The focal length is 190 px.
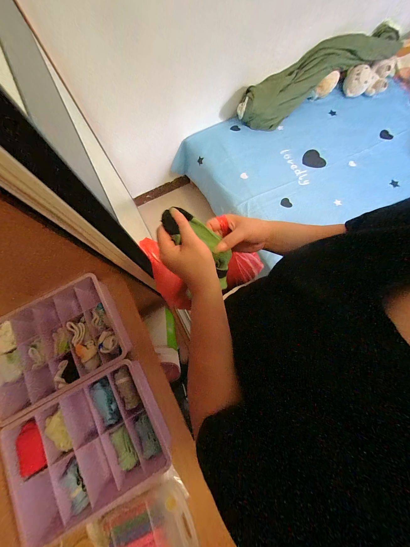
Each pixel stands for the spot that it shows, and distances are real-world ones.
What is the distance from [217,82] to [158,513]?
1.724 m

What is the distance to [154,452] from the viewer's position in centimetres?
42.4

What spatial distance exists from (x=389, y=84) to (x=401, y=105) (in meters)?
0.135

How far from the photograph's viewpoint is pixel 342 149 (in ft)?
3.629

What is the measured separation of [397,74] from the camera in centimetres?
110.8

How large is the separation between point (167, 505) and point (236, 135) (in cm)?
155.0

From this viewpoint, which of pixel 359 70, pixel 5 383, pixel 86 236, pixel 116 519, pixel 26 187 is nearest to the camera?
pixel 26 187

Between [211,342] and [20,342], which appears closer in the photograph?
[211,342]

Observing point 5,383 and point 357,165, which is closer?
point 5,383

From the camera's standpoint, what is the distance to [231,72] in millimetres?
1002

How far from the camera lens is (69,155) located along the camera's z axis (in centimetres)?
90.2

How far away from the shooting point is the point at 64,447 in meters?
0.415

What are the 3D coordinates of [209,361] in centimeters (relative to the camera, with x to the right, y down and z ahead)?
(0.6, 12.0, 26.1)

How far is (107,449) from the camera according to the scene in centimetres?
43.5

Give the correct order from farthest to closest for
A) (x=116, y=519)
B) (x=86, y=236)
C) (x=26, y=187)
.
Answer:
(x=116, y=519) → (x=86, y=236) → (x=26, y=187)

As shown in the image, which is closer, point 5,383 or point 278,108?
point 5,383

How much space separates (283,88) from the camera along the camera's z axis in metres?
1.046

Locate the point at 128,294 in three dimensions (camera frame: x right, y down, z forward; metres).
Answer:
(-0.244, 0.066, 0.609)

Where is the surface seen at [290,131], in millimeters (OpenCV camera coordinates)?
(512, -853, 1142)

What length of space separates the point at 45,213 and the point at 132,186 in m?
1.277

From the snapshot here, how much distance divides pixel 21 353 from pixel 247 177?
1174mm

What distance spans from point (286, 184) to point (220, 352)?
3.598 feet

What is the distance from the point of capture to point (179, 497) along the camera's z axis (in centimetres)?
42.9
